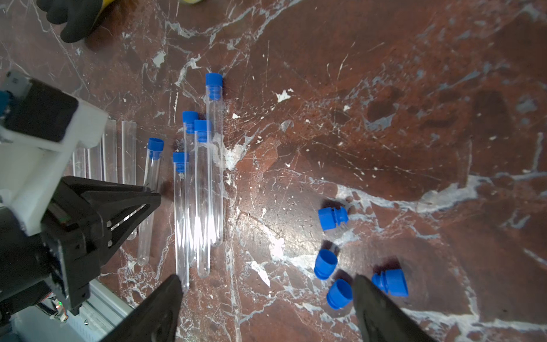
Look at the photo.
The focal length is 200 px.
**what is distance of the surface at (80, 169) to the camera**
30.8 centimetres

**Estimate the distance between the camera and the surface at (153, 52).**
22.0 centimetres

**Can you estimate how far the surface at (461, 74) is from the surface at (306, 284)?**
18.1 centimetres

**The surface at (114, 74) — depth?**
25.1 centimetres

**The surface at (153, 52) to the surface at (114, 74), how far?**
8.0 centimetres

